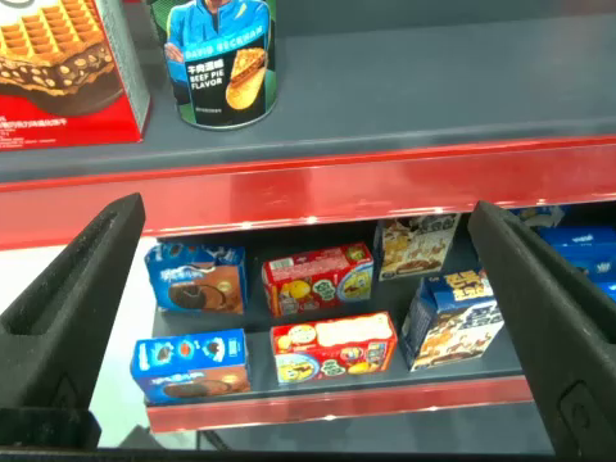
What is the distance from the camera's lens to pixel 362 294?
2.078 feet

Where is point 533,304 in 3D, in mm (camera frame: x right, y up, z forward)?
(53, -17, 102)

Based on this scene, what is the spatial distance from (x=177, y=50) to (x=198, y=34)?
16 millimetres

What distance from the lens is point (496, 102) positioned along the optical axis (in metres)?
0.276

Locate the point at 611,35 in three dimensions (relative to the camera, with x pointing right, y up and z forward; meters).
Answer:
(0.227, 0.147, 0.335)

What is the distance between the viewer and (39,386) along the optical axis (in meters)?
0.068

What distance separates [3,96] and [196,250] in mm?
383

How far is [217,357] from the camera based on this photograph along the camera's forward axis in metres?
0.492

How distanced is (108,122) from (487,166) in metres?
0.222

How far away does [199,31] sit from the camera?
213 mm

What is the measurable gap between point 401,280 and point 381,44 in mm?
418

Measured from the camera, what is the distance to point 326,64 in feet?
0.998

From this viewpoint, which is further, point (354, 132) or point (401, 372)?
point (401, 372)

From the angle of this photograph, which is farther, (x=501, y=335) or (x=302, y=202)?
(x=501, y=335)

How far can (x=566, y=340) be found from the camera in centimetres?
9.0

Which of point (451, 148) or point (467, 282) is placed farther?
point (467, 282)

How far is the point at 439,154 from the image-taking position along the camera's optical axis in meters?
0.249
